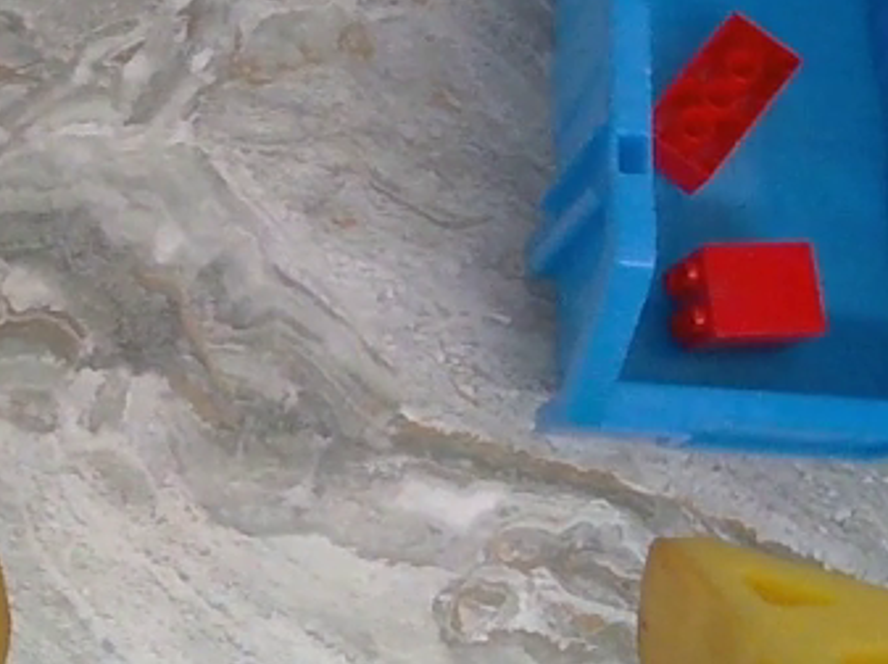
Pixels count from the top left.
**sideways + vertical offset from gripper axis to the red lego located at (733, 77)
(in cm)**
right: 15.4, then down: 4.8

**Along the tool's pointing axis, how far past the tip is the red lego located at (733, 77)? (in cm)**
30.0

